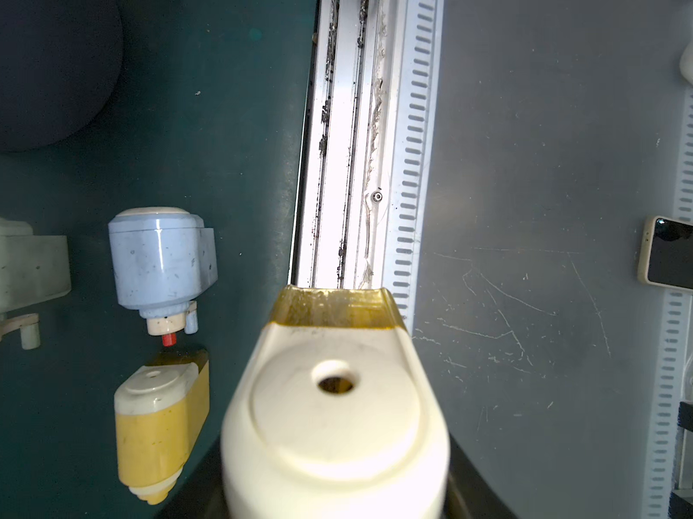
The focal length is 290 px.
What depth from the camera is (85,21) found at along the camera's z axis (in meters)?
0.229

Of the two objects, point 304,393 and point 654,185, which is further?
point 654,185

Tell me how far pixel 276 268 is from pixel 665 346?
49.3 cm

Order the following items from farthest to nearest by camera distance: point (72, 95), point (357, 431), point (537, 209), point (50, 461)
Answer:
point (537, 209) → point (50, 461) → point (72, 95) → point (357, 431)

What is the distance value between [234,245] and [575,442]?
45.2 centimetres

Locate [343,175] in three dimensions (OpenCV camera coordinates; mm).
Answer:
(-4, -81, 296)

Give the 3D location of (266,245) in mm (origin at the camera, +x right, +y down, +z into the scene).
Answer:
(-80, -13, 285)

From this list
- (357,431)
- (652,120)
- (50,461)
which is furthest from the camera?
(652,120)

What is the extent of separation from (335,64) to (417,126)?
0.102 meters

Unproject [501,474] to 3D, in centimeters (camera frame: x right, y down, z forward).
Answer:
(17.7, 23.2, 35.2)

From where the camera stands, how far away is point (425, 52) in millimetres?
304

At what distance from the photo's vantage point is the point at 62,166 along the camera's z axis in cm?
24.1

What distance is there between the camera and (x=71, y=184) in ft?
0.798

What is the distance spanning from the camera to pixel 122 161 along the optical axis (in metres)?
0.251

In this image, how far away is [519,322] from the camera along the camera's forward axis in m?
0.345

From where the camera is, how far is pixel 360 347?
7.3cm

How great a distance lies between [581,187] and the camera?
352mm

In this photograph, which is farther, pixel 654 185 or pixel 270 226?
pixel 654 185

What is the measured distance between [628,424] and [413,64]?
18.97 inches

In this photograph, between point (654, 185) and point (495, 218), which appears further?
point (654, 185)

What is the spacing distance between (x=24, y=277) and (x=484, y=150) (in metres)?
0.422

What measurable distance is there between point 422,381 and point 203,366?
0.818 ft

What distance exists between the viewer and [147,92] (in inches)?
9.92
